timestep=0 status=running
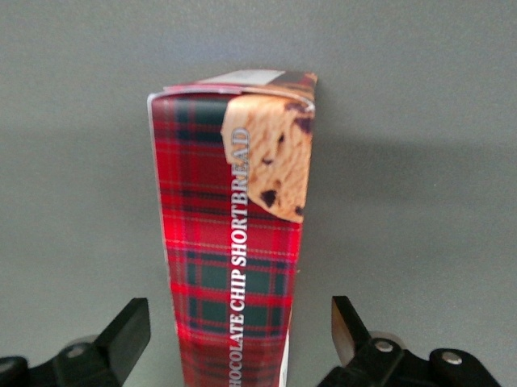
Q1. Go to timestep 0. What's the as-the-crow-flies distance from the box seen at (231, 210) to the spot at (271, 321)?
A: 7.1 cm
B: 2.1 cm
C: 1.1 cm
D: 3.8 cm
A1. D

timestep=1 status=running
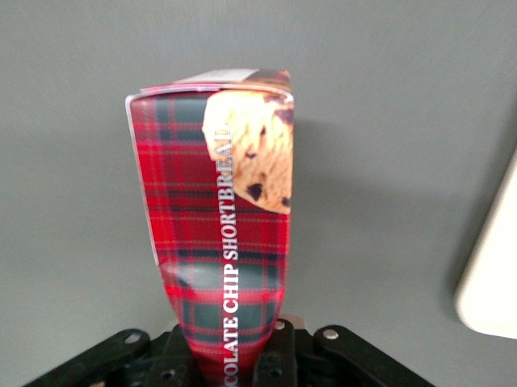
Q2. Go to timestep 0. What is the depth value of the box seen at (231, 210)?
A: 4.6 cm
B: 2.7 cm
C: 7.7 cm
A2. C

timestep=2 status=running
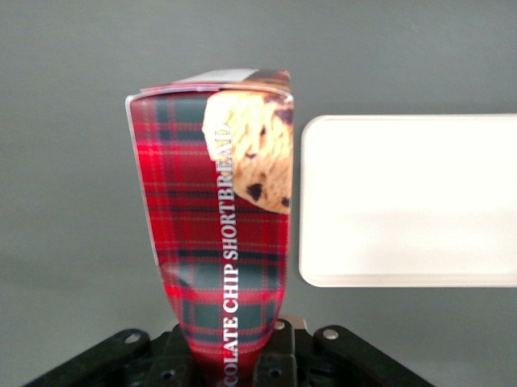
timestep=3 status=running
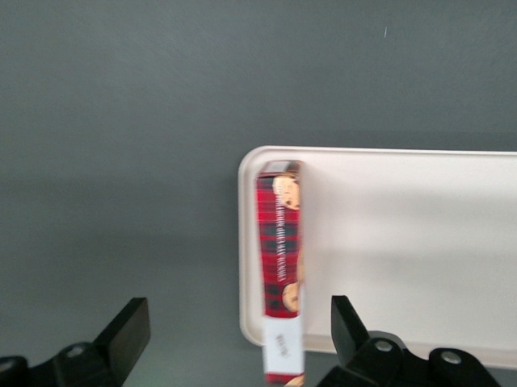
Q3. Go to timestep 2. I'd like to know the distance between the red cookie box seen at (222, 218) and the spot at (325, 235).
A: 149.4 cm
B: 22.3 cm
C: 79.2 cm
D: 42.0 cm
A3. D

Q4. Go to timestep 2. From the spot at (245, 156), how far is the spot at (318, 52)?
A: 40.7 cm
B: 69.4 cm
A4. A

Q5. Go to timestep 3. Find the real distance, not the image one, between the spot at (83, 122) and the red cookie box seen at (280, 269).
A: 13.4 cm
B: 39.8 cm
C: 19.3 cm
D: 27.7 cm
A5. D

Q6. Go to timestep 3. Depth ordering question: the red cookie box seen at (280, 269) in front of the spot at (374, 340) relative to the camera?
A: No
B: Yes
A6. A

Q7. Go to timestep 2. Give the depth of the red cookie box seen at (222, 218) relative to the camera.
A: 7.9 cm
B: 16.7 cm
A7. A

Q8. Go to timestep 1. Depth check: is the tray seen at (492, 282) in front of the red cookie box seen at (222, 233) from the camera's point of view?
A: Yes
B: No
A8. B

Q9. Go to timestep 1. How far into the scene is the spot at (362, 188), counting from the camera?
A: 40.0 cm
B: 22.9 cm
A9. B

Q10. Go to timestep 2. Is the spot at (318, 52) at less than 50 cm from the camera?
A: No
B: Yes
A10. B

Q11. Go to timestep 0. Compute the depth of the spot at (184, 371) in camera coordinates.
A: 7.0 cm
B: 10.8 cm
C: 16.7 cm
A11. B

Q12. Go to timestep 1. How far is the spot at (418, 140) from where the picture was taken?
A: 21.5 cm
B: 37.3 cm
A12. A

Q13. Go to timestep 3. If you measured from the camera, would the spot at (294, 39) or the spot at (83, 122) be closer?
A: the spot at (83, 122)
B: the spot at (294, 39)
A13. B

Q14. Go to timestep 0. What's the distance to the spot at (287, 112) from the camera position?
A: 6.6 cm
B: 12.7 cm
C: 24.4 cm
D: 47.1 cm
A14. A

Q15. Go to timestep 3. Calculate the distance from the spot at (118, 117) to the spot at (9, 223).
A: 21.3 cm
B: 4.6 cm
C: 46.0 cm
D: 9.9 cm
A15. A

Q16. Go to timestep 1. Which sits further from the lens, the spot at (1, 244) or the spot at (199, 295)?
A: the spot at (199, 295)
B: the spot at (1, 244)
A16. B

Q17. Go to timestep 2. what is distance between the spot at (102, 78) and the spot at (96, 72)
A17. 1.2 cm

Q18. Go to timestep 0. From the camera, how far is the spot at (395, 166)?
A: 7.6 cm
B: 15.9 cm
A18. B

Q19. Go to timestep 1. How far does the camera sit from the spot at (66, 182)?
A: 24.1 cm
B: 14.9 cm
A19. A

